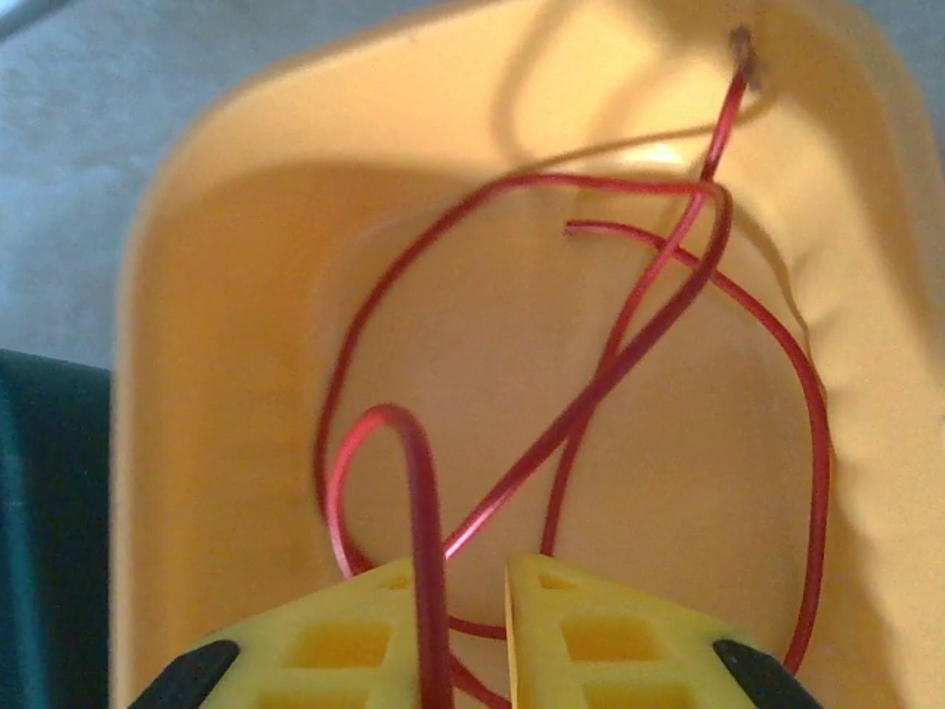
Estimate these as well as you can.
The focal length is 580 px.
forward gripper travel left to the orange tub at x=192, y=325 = 2.7 in
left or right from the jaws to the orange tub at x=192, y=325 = left
